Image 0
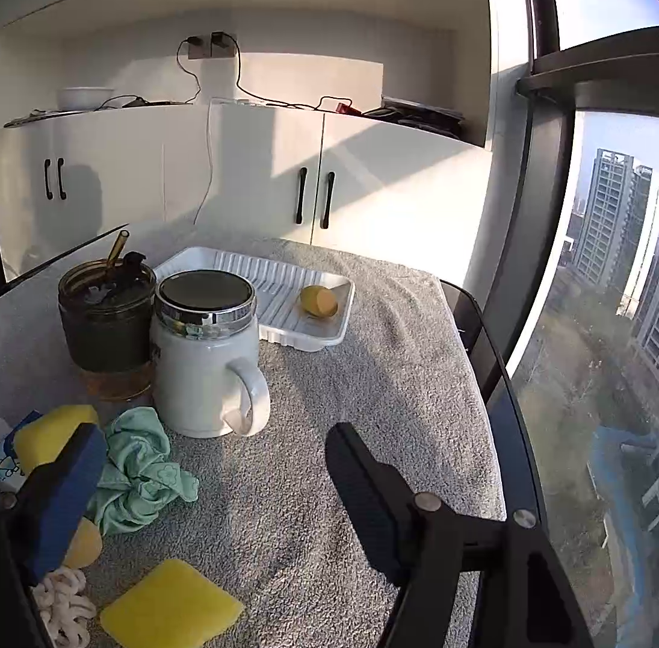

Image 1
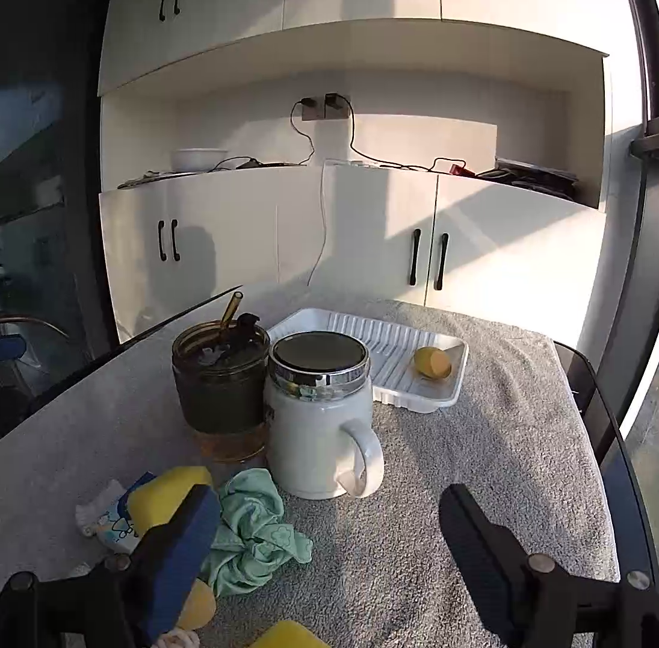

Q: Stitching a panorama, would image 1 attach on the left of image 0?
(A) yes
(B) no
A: (A)
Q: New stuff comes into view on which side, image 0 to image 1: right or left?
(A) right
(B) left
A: (B)
